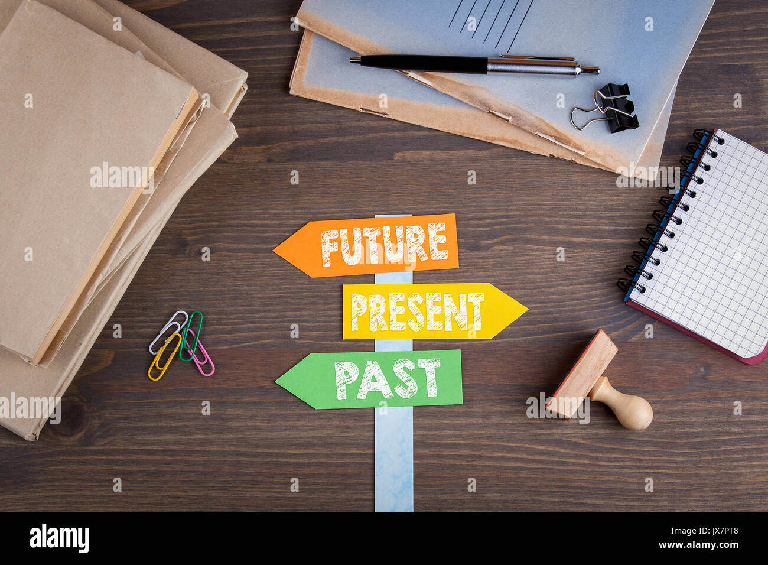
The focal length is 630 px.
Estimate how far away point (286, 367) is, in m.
0.357
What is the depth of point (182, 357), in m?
0.355
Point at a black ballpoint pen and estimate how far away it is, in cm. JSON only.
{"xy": [478, 64], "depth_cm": 35.2}
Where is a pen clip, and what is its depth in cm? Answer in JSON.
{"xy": [537, 58], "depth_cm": 35.3}
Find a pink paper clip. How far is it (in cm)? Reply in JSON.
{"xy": [198, 360], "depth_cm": 35.6}
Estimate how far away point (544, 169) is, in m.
0.363
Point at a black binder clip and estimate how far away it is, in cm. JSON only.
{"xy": [611, 109], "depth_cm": 35.0}
